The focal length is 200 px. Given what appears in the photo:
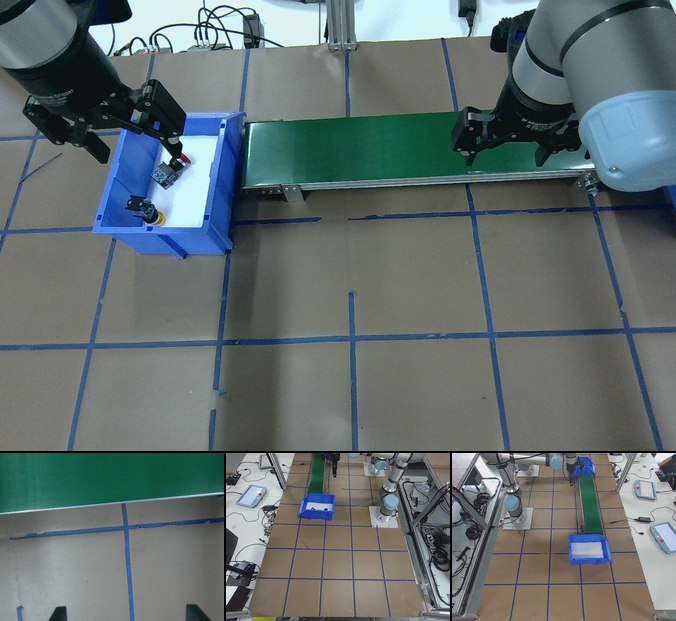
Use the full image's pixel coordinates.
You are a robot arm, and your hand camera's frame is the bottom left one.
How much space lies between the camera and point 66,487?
0.345 m

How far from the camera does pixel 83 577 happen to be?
1.418ft

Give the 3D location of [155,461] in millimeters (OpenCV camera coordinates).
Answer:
(76, -133, 346)

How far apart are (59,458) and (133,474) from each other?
13.2cm

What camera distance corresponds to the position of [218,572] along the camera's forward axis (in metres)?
0.440

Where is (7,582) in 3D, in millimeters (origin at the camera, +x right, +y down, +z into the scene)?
(-230, 99, 427)

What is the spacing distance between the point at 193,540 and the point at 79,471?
0.915 feet

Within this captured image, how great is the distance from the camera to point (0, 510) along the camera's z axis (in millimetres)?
344

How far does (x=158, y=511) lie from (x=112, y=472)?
140mm

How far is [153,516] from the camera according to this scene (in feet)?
1.399

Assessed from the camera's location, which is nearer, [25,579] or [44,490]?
[44,490]

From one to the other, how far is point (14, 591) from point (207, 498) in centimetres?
47.0

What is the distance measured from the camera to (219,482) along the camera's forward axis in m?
0.350

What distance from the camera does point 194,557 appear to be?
436 mm

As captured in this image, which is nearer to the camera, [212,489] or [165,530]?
[212,489]

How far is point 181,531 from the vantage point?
1.413 ft
